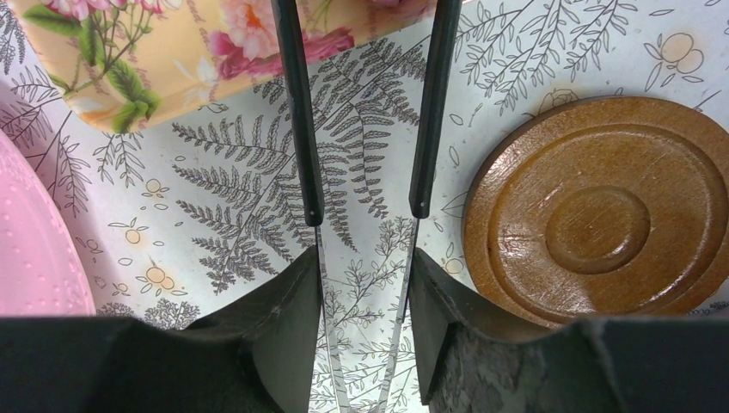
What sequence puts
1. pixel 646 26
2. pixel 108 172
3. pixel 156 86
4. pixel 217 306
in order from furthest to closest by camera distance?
1. pixel 217 306
2. pixel 108 172
3. pixel 156 86
4. pixel 646 26

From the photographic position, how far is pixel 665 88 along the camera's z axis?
139 mm

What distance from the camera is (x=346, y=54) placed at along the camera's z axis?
0.489 ft

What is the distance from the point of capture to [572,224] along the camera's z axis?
0.155 meters

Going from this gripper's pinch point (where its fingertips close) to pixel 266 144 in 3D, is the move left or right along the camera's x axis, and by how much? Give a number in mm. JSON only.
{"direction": "left", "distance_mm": 45}

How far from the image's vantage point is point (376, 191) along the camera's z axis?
0.168 metres

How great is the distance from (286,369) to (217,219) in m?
0.122

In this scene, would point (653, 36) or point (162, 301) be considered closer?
point (653, 36)

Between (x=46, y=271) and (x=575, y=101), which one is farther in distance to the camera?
(x=46, y=271)

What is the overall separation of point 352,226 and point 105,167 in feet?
0.413

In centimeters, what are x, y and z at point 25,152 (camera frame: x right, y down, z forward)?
(-17.2, -2.9, 18.4)

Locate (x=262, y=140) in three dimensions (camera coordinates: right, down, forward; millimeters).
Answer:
(-47, -31, 167)

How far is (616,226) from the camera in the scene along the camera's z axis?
0.503 feet

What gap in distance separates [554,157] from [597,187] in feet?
0.075

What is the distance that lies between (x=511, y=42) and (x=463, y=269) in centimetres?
9.9

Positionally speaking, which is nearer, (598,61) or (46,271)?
(598,61)

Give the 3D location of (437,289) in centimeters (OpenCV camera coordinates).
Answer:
(1.8, 2.1, 9.7)

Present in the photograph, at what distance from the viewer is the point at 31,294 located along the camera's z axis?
0.212m

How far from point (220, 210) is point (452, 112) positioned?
0.118m

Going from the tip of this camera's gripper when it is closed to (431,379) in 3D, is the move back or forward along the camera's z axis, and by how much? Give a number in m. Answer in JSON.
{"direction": "back", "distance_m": 0.057}

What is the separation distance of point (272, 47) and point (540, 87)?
10.7 cm

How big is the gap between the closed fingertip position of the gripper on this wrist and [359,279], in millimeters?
40

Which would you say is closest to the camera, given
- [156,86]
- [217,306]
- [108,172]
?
[156,86]

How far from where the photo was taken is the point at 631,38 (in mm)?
135

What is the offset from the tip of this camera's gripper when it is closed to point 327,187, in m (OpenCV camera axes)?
(-0.018, -0.029, 0.021)

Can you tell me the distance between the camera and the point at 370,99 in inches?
6.07

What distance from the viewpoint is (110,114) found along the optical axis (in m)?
0.159
